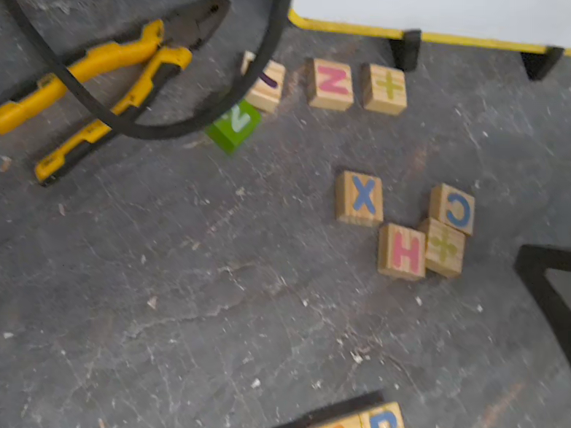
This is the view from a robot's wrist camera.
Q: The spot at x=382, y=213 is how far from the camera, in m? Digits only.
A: 0.360
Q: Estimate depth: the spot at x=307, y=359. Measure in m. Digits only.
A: 0.303
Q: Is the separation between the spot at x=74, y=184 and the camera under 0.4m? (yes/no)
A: yes
